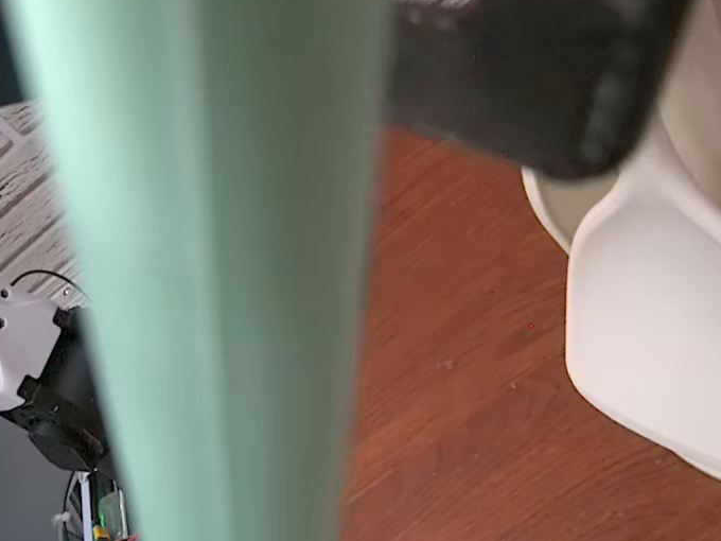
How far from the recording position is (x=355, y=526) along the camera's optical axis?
0.447 meters

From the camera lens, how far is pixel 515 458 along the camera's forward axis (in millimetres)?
424

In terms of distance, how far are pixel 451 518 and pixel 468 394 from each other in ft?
0.234

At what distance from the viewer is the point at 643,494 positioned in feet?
1.255

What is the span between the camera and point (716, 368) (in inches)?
11.58

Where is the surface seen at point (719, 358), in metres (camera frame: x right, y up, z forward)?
(0.131, -0.029, 0.291)

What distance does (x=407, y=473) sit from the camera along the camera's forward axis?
44.9cm

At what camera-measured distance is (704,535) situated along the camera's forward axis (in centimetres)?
36.0

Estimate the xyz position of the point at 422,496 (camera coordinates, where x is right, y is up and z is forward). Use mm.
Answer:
(32, -122, 437)

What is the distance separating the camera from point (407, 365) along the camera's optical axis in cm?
49.3

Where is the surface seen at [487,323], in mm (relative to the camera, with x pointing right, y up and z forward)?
(77, -30, 481)

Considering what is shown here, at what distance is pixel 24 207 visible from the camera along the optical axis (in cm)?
71.1

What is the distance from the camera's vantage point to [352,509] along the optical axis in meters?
0.453
